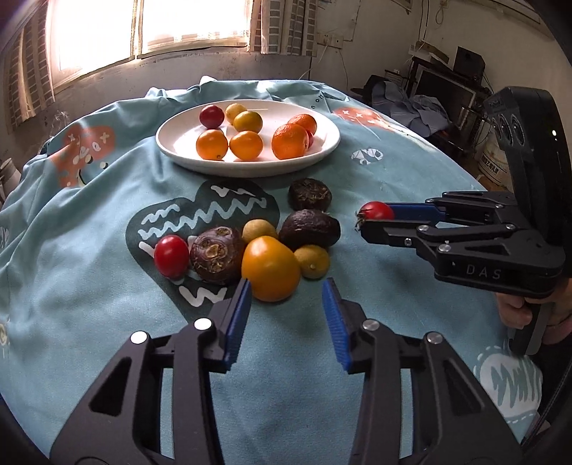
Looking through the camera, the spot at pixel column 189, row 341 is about 0.065 meters away.
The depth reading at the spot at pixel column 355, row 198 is 0.223 meters.
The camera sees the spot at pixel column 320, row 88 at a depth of 0.539 meters.
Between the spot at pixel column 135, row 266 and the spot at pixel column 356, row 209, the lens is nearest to the spot at pixel column 135, row 266.
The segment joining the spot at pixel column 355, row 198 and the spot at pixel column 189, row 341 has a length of 0.204 meters.
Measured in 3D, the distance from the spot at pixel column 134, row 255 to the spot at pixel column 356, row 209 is 0.210 meters.
